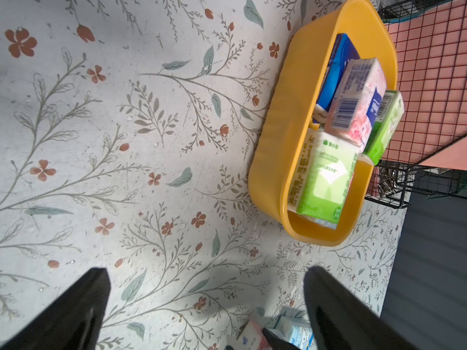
[request] how far to strafe and how far to raise or lower to aim at the pink packet located at [354, 104]
Answer in centimetres.
[reply] Right by 14.1 centimetres, up by 3.4 centimetres
[request] my fingertips and the dark blue packet located at [338, 70], less than 10 centimetres apart? Reply YES or NO.
[reply] NO
[request] What advance is still needed to bring the fingertips level with the green packet located at [322, 178], in centimetres?
[reply] 9.9 centimetres
